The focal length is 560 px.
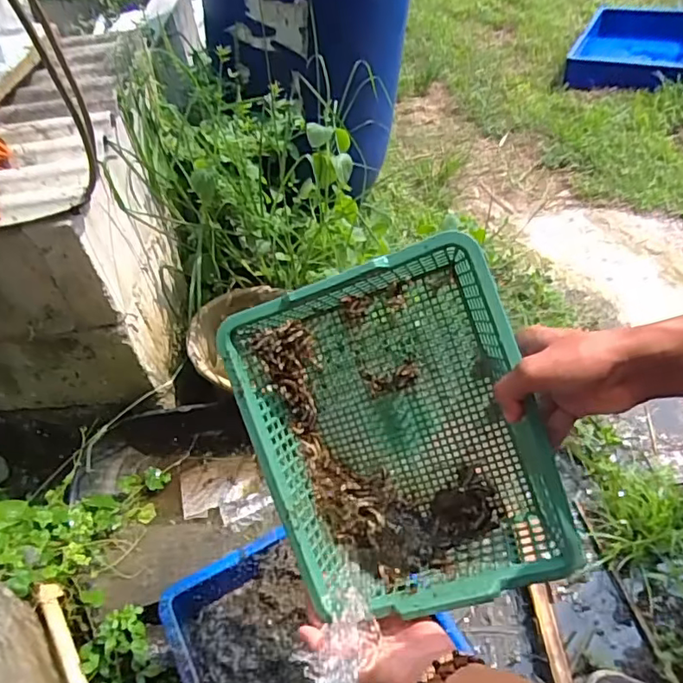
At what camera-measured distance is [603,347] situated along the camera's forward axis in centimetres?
38.0

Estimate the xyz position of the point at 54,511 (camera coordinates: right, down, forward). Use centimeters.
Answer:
(-48.8, 28.8, 94.4)

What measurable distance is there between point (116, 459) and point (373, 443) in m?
0.744

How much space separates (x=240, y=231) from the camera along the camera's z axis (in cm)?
106.7

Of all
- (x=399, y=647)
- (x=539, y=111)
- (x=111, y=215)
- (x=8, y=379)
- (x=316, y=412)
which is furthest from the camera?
(x=539, y=111)

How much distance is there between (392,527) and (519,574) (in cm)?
12.3

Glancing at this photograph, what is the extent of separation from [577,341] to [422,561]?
9.79 inches

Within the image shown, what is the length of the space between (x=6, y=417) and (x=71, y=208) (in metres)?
0.555

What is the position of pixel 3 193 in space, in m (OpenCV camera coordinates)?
(-0.479, -0.210, 0.789)

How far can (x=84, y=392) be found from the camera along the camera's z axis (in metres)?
1.043

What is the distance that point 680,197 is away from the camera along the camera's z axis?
173.2 cm

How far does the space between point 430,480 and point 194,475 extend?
0.695m

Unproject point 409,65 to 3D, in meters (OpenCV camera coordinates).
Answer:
(0.296, -1.206, 2.427)

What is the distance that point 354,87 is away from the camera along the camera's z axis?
1.244m

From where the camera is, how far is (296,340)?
52.7 centimetres

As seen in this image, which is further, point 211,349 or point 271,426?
point 211,349

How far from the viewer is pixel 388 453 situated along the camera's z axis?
0.532m

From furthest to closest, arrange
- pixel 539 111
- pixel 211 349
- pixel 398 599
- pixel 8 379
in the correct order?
pixel 539 111
pixel 211 349
pixel 8 379
pixel 398 599

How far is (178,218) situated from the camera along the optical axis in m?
1.124

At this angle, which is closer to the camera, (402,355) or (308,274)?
(402,355)

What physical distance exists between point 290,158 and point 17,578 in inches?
36.91

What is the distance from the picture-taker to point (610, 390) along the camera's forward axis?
391mm

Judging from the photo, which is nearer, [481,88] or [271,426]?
[271,426]
